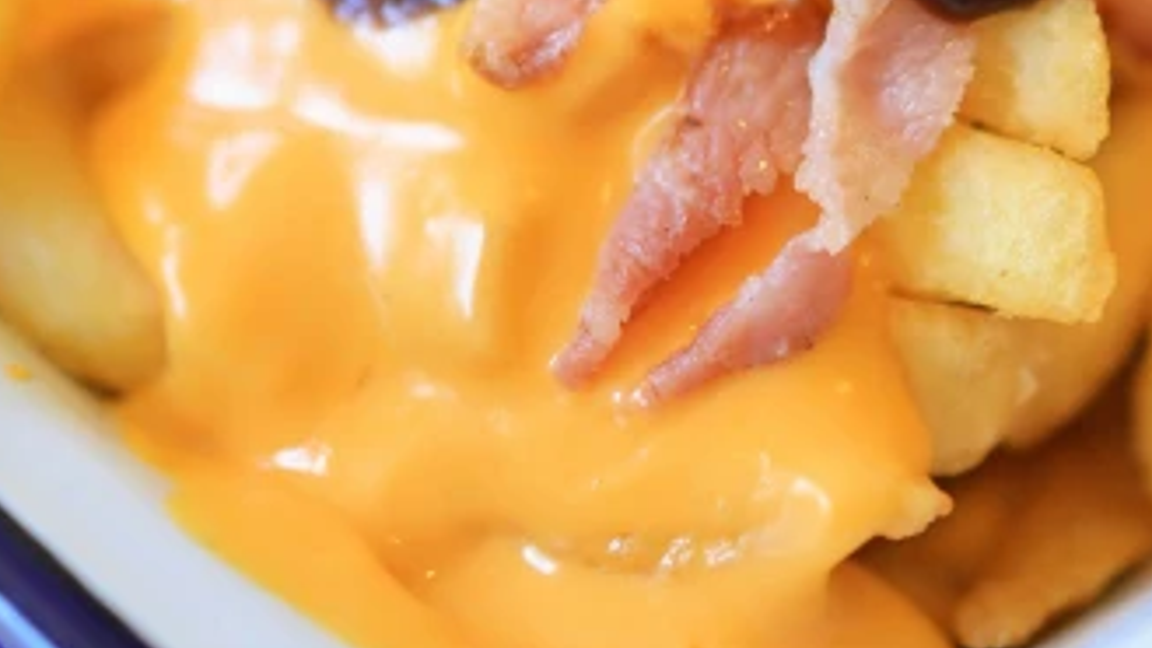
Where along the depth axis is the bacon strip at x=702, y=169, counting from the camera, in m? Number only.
0.361
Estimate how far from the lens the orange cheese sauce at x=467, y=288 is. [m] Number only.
0.362
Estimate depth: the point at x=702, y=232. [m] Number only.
0.360
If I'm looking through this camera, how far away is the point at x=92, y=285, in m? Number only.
0.375
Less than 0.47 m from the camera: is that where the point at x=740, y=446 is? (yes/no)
Yes.
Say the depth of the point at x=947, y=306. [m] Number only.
0.364
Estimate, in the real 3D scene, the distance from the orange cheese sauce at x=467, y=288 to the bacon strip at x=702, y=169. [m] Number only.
0.024
